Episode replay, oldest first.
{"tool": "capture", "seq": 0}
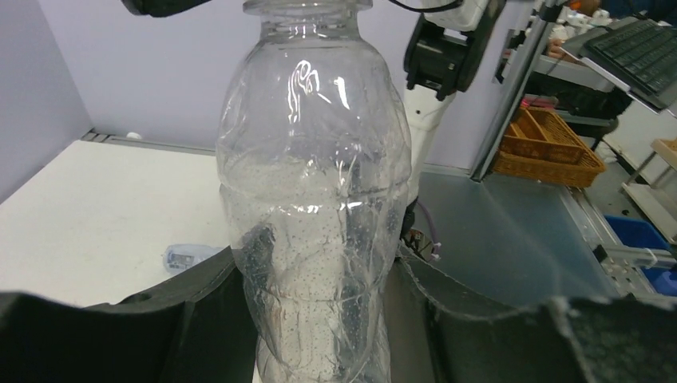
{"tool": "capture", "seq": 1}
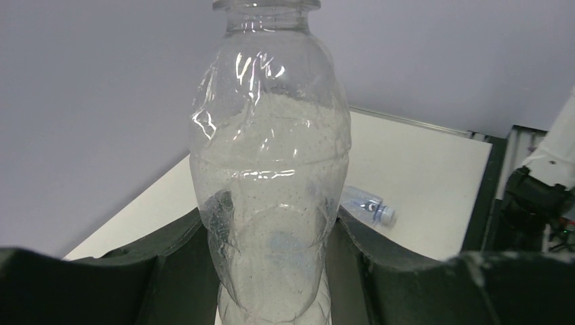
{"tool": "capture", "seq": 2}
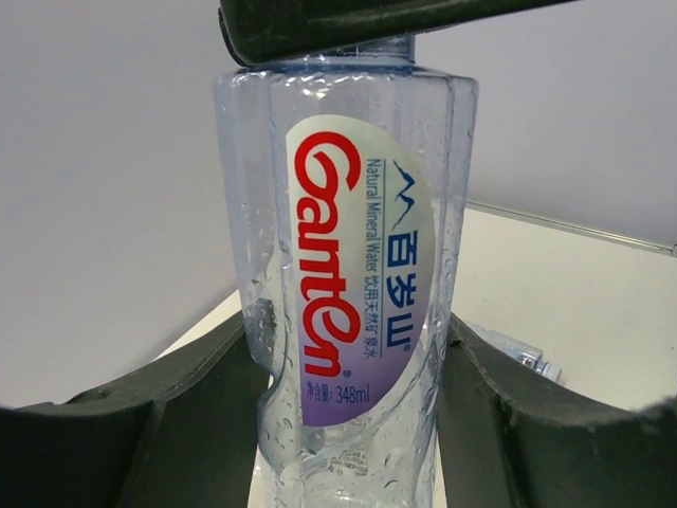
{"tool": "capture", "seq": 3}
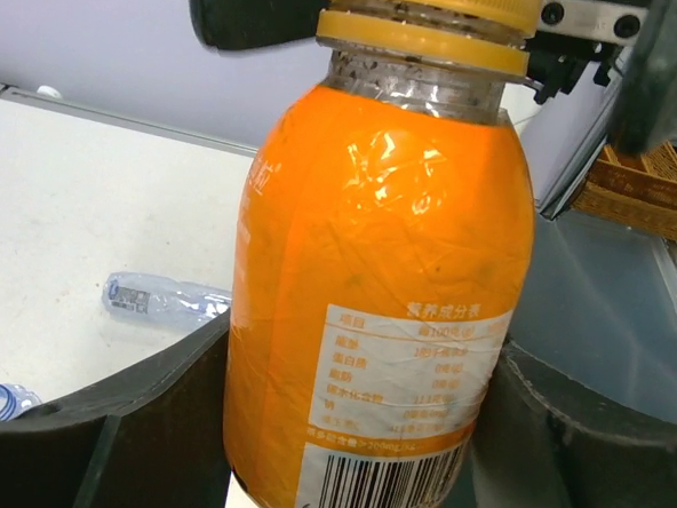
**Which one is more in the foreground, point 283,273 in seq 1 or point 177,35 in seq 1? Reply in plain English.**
Point 283,273 in seq 1 is closest.

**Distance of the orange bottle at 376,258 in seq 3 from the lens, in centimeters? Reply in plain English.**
Roughly 8.1 centimetres.

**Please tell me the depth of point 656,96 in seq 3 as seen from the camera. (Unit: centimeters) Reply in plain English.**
5.9 centimetres.

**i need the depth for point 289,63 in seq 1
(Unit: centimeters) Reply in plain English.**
Point 289,63 in seq 1 sits about 8.0 centimetres away.

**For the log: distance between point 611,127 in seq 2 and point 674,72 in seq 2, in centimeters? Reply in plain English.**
I'd say 11.8 centimetres.

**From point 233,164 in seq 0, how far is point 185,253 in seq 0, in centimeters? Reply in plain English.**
I get 56.0 centimetres.

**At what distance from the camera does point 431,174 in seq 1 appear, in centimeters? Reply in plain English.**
Around 66.3 centimetres.

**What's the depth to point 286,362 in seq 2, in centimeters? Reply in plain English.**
Around 9.5 centimetres.

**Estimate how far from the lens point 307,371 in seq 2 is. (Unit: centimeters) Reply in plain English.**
It's roughly 9.2 centimetres from the lens.

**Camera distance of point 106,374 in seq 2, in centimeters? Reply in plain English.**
Somewhere near 73.3 centimetres.

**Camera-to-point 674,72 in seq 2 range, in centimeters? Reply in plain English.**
It's roughly 62.9 centimetres from the lens.

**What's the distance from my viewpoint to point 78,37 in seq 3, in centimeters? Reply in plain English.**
The camera is 82.8 centimetres from point 78,37 in seq 3.

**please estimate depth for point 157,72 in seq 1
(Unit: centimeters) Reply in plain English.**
It's 69.5 centimetres away.

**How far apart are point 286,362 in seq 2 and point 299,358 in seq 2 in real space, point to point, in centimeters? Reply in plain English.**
0.4 centimetres or so.

